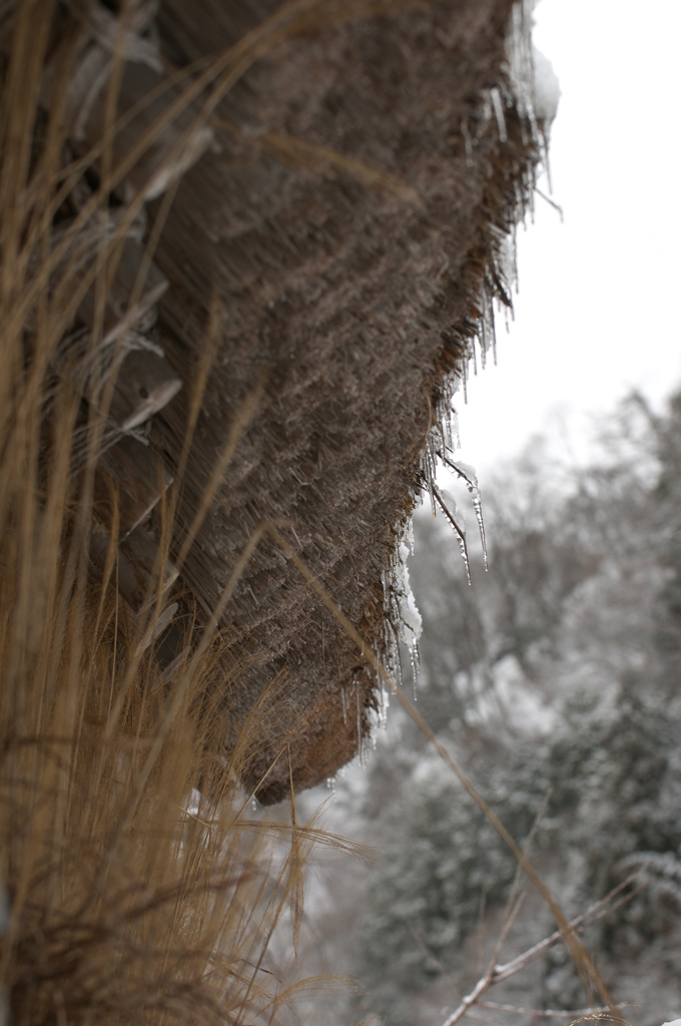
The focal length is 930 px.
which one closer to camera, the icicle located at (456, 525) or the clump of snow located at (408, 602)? The icicle.
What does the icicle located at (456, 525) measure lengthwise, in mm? 217 mm.
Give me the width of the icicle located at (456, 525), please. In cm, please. 2.3 cm.
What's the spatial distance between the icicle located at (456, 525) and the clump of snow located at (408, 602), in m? 0.295 m.
